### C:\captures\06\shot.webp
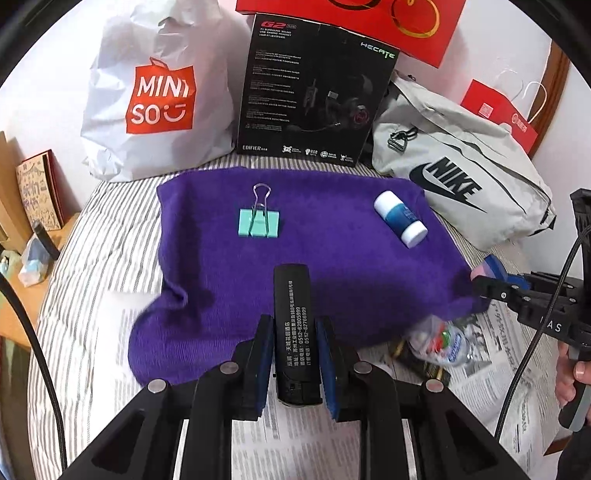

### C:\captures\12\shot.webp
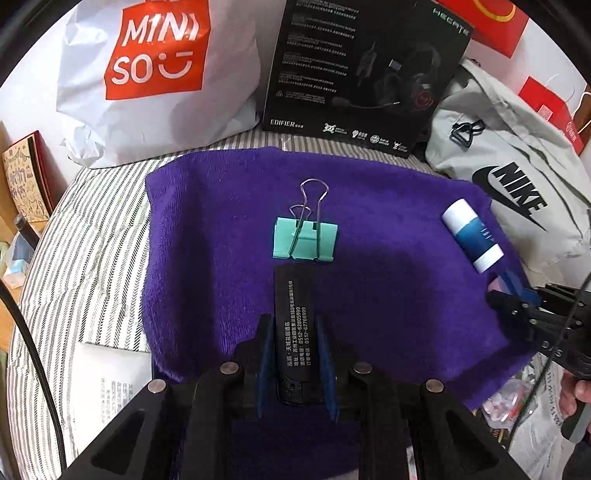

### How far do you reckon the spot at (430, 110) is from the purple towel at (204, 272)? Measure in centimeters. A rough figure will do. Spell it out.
Thirty-two centimetres.

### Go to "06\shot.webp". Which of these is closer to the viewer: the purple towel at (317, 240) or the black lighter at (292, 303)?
The black lighter.

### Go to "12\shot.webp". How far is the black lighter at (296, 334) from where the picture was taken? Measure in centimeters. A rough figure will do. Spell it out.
Eleven centimetres.

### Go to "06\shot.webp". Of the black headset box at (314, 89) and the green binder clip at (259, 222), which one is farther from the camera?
The black headset box.

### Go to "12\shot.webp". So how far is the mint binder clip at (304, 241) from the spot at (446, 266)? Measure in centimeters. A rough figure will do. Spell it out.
Fourteen centimetres.

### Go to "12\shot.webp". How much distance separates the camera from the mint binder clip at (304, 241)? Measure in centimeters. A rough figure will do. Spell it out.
Sixteen centimetres.

